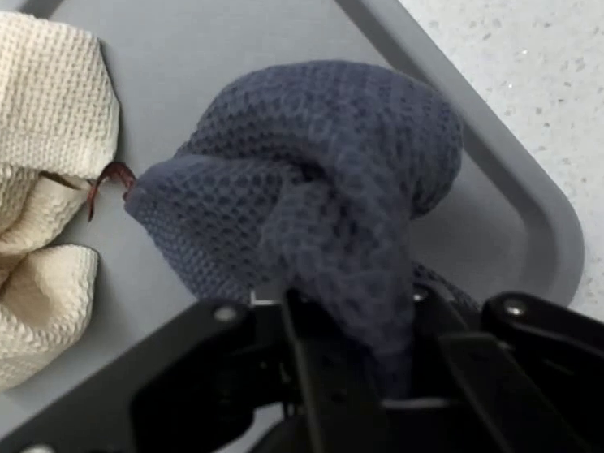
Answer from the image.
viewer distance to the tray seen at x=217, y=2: 11.2 in
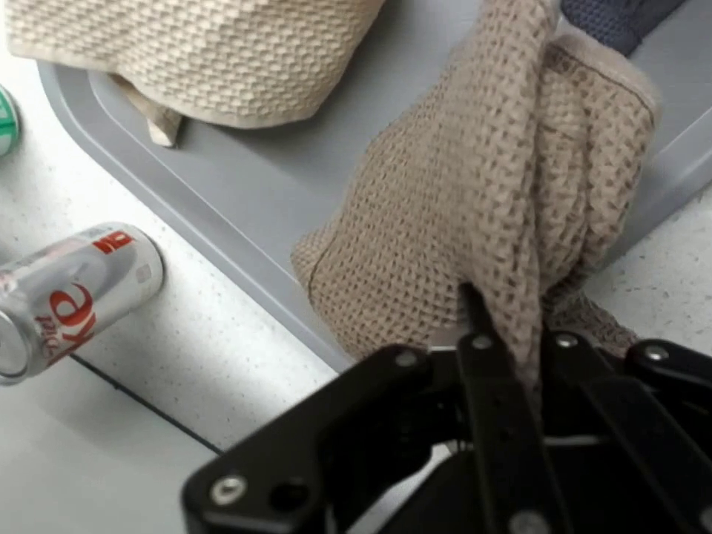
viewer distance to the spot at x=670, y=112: 9.0 in
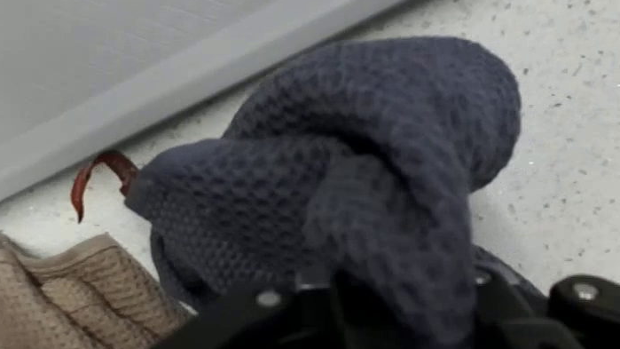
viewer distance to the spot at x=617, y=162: 10.5 in
